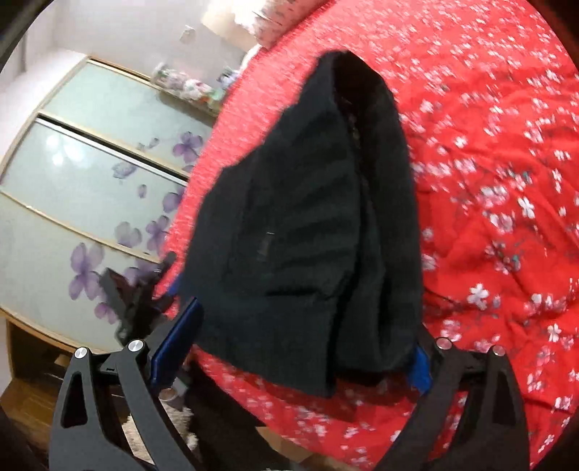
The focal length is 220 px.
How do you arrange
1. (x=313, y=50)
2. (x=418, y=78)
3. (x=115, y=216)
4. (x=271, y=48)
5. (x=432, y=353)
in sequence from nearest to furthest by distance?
(x=432, y=353)
(x=418, y=78)
(x=313, y=50)
(x=271, y=48)
(x=115, y=216)

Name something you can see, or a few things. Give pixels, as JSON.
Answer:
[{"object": "pants", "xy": [311, 224]}]

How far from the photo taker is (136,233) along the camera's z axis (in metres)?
1.435

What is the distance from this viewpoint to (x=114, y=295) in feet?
0.781

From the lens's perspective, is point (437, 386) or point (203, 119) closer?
point (437, 386)

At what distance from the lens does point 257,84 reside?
665 mm

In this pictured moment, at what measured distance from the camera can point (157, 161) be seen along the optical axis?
1.631 meters

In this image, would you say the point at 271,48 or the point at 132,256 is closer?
the point at 271,48

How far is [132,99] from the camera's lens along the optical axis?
145.9cm

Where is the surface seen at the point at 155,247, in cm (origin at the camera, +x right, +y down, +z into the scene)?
(-106.4, 9.4, 152.7)

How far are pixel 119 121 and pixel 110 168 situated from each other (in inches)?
19.49

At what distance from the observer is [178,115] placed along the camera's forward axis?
1799 millimetres

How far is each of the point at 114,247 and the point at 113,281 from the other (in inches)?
58.32

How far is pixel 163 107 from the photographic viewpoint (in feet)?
5.533

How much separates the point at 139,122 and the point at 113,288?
2.046 metres

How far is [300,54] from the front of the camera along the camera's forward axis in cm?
44.6

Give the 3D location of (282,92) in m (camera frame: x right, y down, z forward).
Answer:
(-0.016, -0.311, 0.412)

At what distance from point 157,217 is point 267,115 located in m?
1.558
